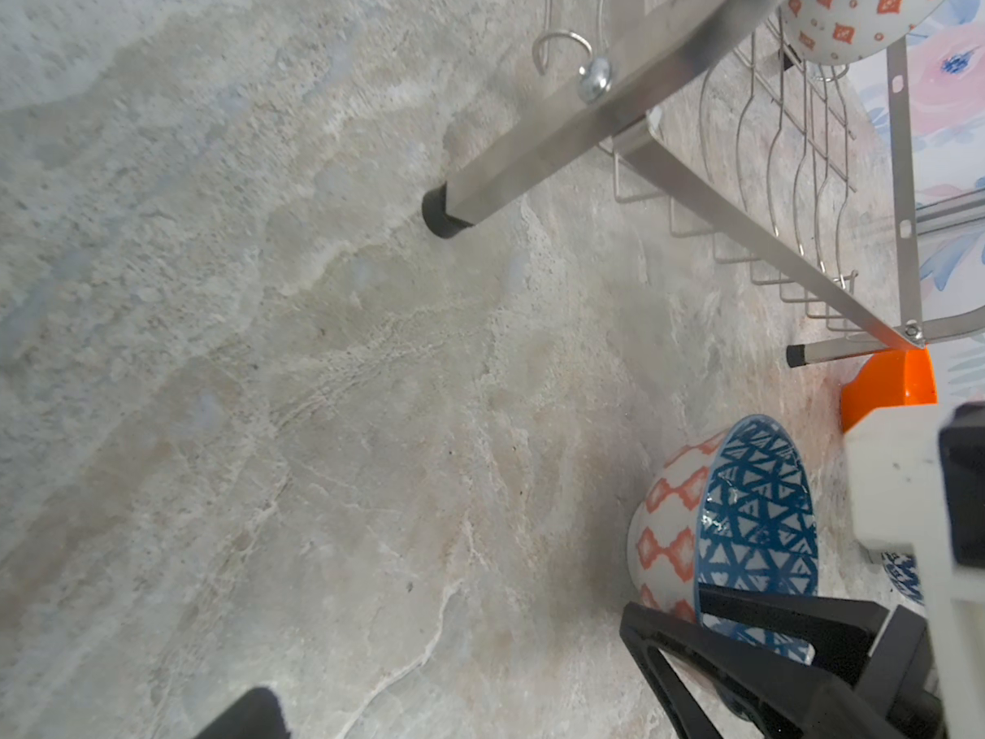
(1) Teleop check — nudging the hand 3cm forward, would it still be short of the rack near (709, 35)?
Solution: Yep
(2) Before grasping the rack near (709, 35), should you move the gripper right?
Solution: Yep
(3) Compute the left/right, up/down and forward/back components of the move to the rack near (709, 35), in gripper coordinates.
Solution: 3.3cm to the right, 10.0cm up and 7.0cm forward
